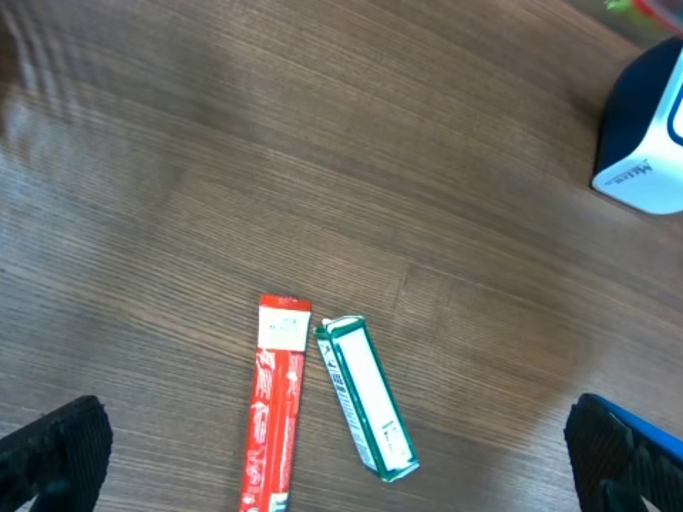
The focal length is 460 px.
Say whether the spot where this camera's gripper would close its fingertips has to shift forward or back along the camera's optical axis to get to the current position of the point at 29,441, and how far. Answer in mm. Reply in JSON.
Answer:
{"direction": "back", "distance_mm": 23}

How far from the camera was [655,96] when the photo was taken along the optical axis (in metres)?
0.34

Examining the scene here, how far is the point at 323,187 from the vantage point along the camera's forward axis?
31.7cm

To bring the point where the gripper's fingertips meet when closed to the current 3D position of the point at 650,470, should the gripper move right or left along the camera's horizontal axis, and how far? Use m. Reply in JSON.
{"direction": "right", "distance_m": 0.049}

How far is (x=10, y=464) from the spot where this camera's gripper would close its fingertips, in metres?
0.06

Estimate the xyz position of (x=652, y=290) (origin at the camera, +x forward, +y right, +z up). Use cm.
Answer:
(38.7, 26.3, -2.9)

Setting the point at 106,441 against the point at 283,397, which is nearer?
the point at 106,441

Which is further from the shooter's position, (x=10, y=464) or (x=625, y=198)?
(x=625, y=198)

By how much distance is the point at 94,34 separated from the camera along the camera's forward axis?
28.9cm

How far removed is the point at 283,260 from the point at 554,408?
229mm

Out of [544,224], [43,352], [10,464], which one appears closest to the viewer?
[10,464]

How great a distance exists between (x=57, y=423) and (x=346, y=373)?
7.91 inches

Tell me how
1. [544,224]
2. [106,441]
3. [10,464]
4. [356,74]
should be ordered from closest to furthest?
[10,464], [106,441], [356,74], [544,224]

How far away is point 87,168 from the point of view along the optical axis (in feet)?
0.91

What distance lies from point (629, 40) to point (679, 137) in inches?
5.74

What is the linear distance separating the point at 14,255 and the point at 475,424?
310mm

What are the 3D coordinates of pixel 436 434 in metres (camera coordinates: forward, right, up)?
(0.313, 0.064, -0.121)

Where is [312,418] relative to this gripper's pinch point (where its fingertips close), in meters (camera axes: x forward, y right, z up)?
(0.196, -0.017, -0.069)

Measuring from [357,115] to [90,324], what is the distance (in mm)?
221

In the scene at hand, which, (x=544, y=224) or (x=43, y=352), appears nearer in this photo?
(x=43, y=352)

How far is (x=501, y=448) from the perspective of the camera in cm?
32.6

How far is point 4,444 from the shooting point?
72mm

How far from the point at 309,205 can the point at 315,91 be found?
0.08 metres

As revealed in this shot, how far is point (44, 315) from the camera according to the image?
0.845 ft

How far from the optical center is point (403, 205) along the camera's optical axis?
13.09 inches

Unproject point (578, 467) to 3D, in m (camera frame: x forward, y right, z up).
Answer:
(0.091, 0.047, -0.042)

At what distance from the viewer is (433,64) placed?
1.177ft
